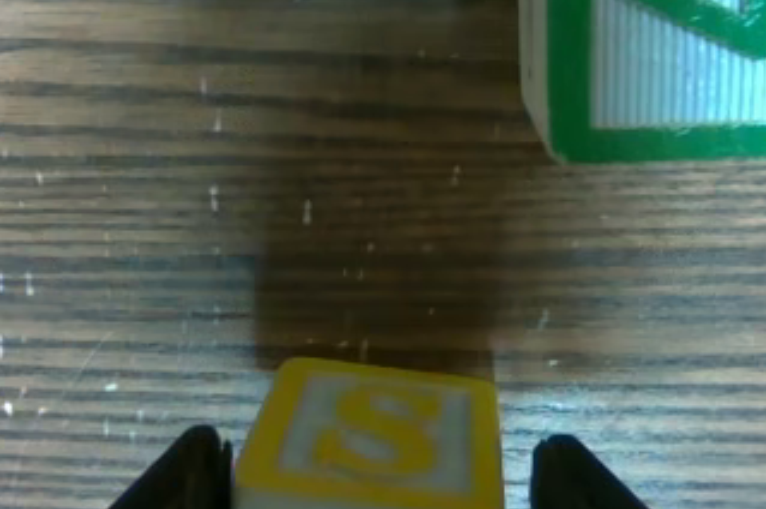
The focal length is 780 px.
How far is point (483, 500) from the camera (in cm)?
8.2
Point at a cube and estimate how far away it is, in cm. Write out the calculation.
Position in the image: (368, 493)
Opposite edges: (234, 487), (502, 500)
Apparent size = √((502 − 234)² + (500 − 487)²) = 268 px
Real size ≈ 2.8 cm
Depth = focal length × real size / apparent size = 780 × 2.8 / 268 = 8.1 cm
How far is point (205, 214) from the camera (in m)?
0.107
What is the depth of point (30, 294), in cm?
11.2
